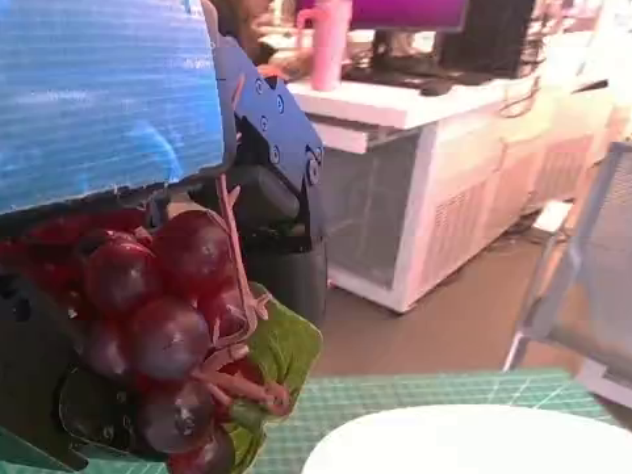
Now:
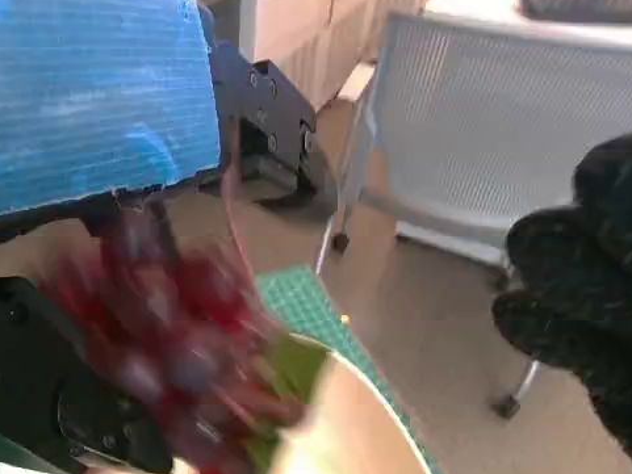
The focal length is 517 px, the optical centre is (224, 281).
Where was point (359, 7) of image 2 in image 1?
[528, 157]
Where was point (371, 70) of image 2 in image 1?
[567, 206]
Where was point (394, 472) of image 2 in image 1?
out of view
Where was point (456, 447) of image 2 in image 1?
out of view
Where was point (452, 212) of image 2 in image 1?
out of view
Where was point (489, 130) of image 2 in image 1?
out of view
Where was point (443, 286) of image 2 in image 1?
out of view
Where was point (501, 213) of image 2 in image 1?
out of view
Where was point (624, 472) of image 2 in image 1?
out of view
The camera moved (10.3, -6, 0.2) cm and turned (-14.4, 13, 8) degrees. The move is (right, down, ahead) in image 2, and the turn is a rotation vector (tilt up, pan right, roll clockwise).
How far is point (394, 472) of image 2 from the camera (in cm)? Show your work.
Match in image 1: out of view, so can't triangulate
Estimated depth ~ 29.6 cm
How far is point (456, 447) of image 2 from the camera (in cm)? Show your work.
Match in image 1: out of view, so can't triangulate
Estimated depth ~ 113.0 cm
